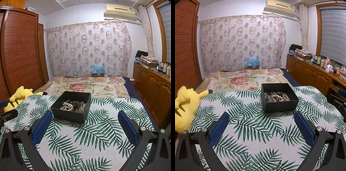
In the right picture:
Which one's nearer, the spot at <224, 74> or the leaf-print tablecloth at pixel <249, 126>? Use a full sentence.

Of the spot at <224, 74> and the leaf-print tablecloth at pixel <249, 126>, the shallower in depth is the leaf-print tablecloth at pixel <249, 126>.

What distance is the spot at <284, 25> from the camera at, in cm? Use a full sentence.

From where the picture was taken, the spot at <284, 25> is about 170.8 cm away.

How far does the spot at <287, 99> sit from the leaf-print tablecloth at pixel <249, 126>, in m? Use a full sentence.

The straight-line distance between the leaf-print tablecloth at pixel <249, 126> and the spot at <287, 99> is 0.212 m.

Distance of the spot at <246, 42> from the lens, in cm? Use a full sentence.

The distance between the lens and the spot at <246, 42> is 182.6 cm.

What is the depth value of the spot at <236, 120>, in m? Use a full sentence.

The camera is separated from the spot at <236, 120> by 0.256 m.

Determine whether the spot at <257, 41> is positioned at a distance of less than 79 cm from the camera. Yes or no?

No.

